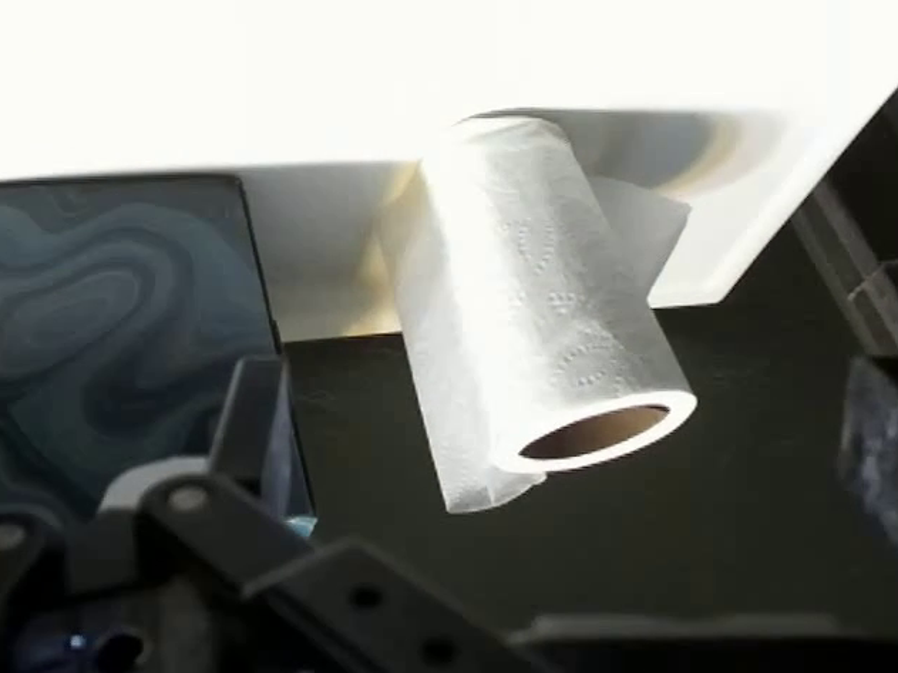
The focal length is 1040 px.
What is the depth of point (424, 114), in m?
0.357
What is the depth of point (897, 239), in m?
0.549
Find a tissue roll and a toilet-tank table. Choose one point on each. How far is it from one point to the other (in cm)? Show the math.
Tissue roll: pixel (547, 286), depth: about 32.5 cm
Toilet-tank table: pixel (29, 61), depth: about 30.0 cm
Gap across the image: about 16.6 cm
Depth gap = 32.5 - 30.0 = 2.5 cm
Straight-line distance = sqrt(gap across the image^2 + depth gap^2) = sqrt(16.6^2 + 2.5^2) = 16.8 cm
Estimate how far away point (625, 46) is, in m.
0.350
